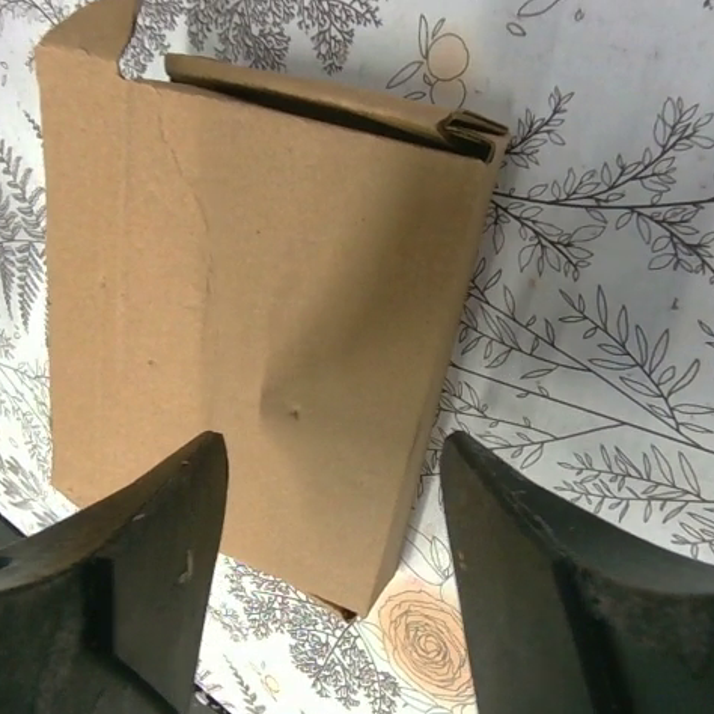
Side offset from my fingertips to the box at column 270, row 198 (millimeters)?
left: 13mm
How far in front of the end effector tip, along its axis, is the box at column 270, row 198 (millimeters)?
35mm
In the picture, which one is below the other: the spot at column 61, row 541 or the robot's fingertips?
the spot at column 61, row 541
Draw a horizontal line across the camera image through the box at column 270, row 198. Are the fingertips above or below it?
below
